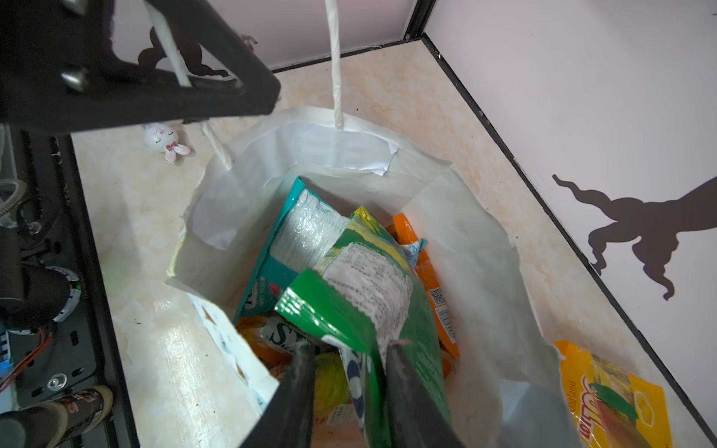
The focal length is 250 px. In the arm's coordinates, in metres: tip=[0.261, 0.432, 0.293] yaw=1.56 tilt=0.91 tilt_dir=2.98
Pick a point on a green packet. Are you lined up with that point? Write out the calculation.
Green packet: pixel (357, 301)
Where the gripper would land if it went straight down: (345, 355)
Error right in the image ≈ 0.006 m
Error up in the image ≈ 0.019 m
Image right, in the arm's axes = (cos(yaw), sin(yaw)) = (cos(1.56), sin(1.56)) = (0.011, 1.000)
Image up, in the arm's axes = (-sin(yaw), cos(yaw)) = (-1.000, 0.011)
Move = error right × image right + error up × image up = 0.006 × (0.011, 1.000) + 0.019 × (-1.000, 0.011) = (-0.019, 0.006) m
New position = tip + move = (0.261, 0.432) + (-0.019, 0.006) = (0.242, 0.438) m
Distance to move = √((-0.019)² + 0.006²) = 0.01992 m
Lined up (within 0.02 m)? 0.01992 < 0.02, so yes
